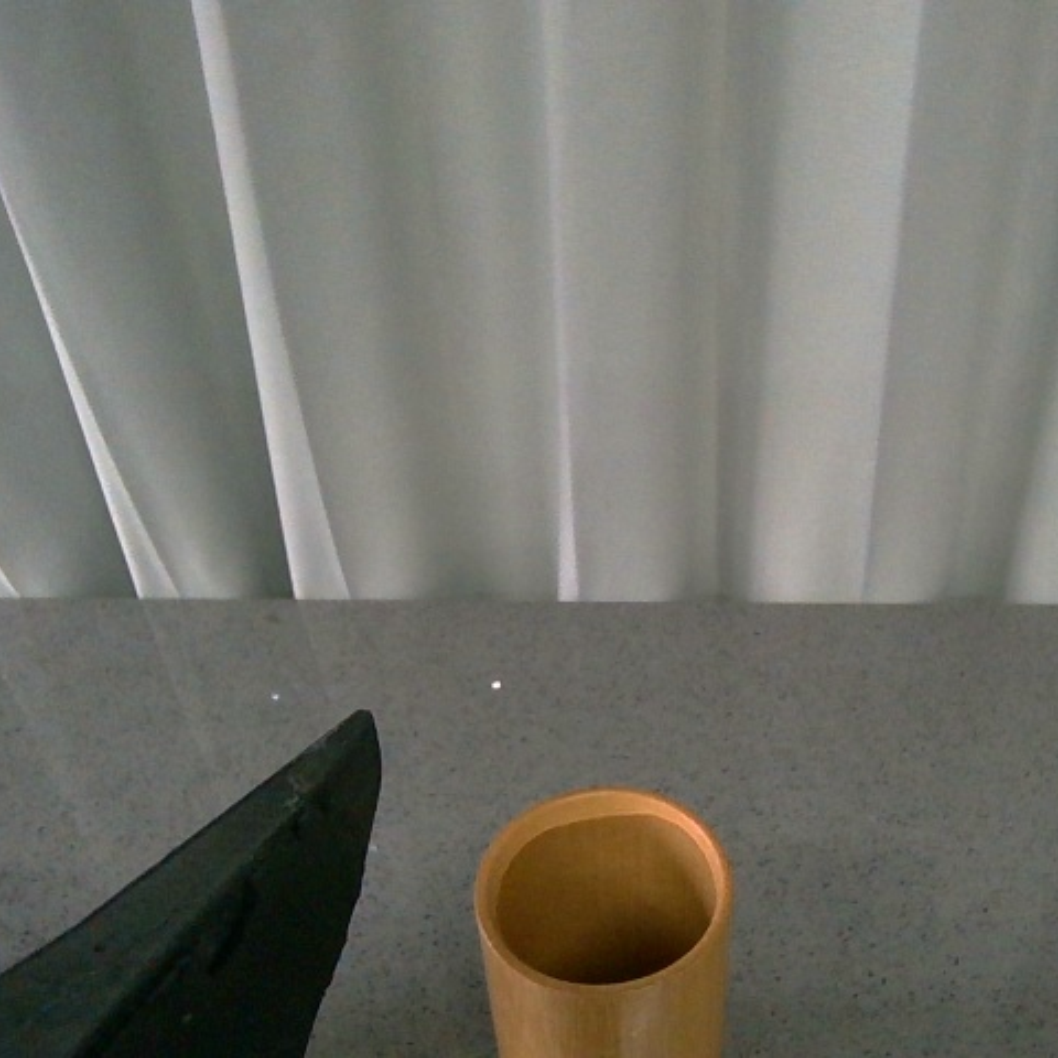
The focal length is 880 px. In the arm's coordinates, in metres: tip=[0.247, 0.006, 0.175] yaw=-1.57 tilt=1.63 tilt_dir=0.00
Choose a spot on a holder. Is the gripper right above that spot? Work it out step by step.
Holder: at (602, 926)
Where the gripper would land: below the picture
Error right in the picture ≈ -0.032 m
Error up in the picture ≈ 0.149 m
Picture right, in the arm's axes = (cos(yaw), sin(yaw)) = (cos(-1.57), sin(-1.57)) = (0.001, -1.000)
Picture up, in the arm's axes = (-sin(yaw), cos(yaw)) = (1.000, 0.001)
Move = error right · picture right + error up · picture up = -0.032 · (0.001, -1.000) + 0.149 · (1.000, 0.001) = (0.149, 0.032) m
Target = tip + move = (0.247, 0.006) + (0.149, 0.032) = (0.396, 0.038) m
Length of the move = √(0.149² + 0.032²) = 0.152 m
Lined up (within 0.02 m)? 0.152 ≥ 0.02, so no
